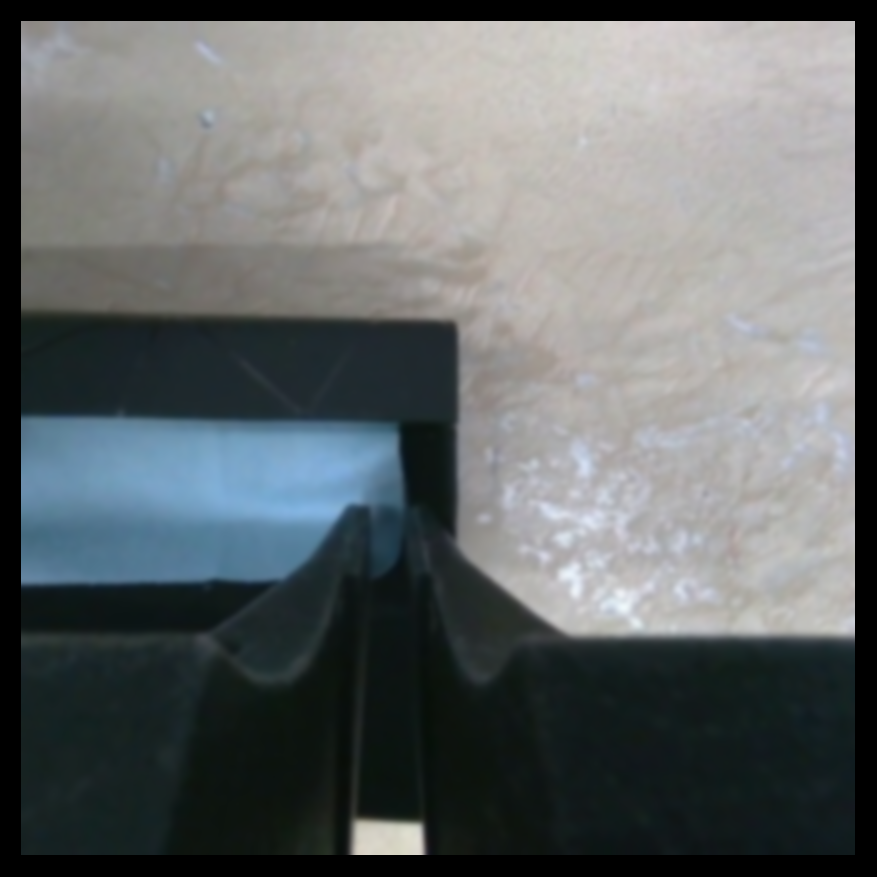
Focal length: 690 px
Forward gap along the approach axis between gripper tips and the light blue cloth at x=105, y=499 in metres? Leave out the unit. 0.005
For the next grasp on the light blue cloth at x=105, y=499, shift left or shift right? left
